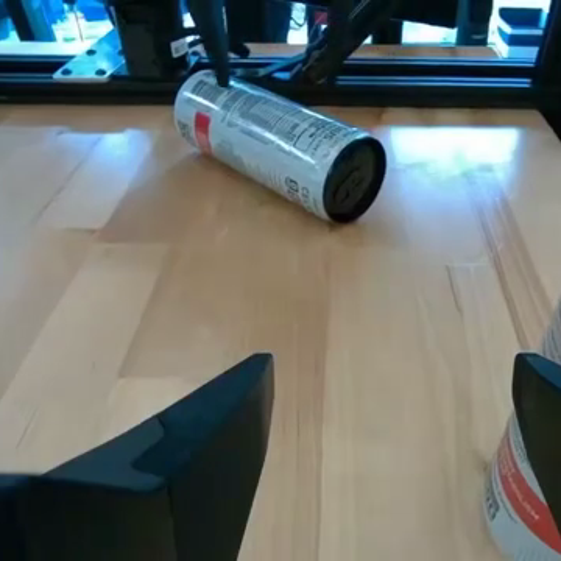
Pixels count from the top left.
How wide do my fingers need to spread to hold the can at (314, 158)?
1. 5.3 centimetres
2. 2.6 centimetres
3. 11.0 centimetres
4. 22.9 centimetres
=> 1. 5.3 centimetres
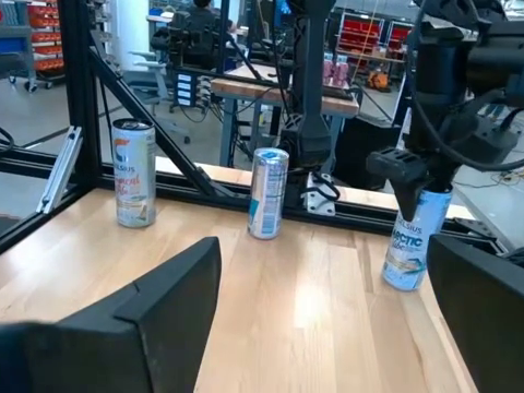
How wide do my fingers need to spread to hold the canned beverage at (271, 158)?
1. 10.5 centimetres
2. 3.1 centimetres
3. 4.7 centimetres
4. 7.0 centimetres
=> 3. 4.7 centimetres
